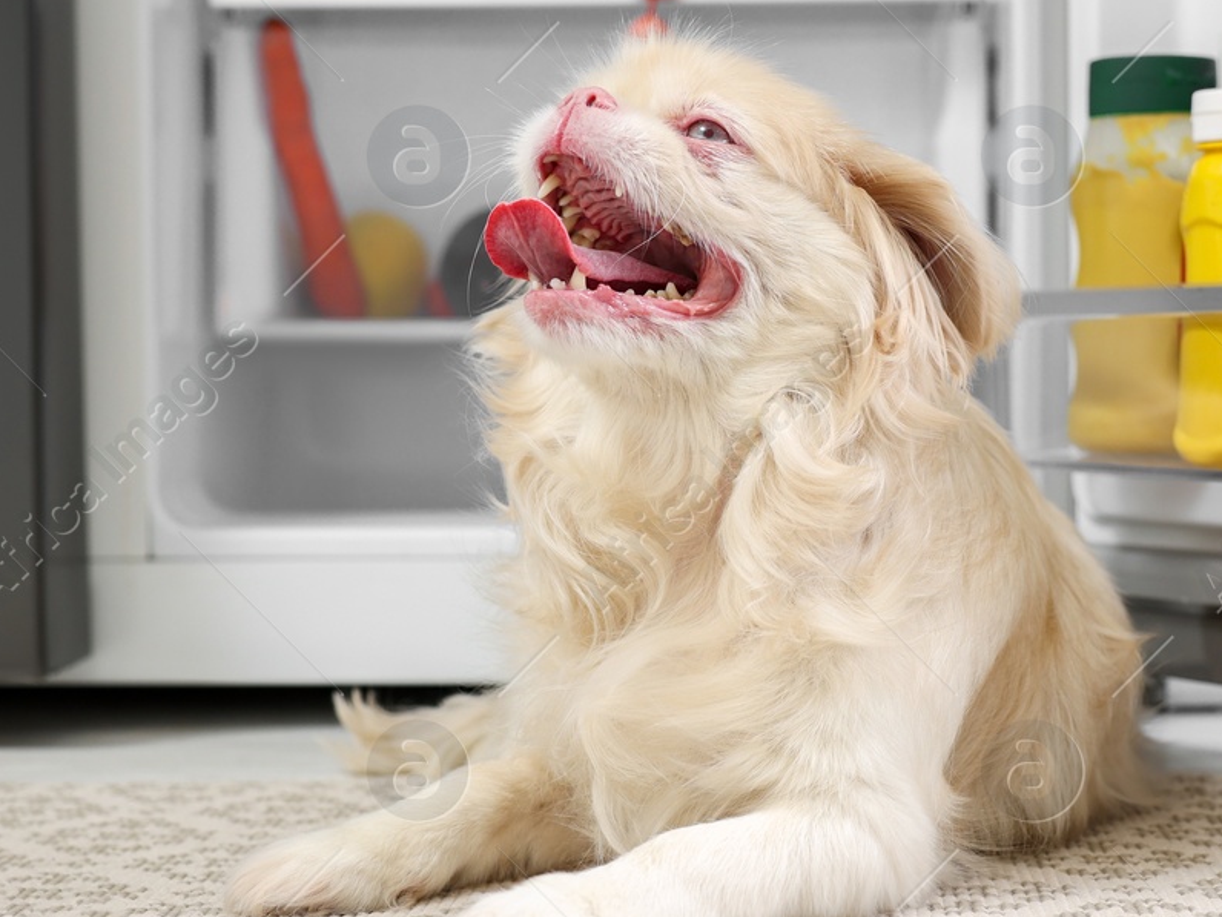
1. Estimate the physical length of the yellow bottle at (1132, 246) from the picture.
16.7 centimeters.
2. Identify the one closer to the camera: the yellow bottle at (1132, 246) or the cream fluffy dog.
The cream fluffy dog.
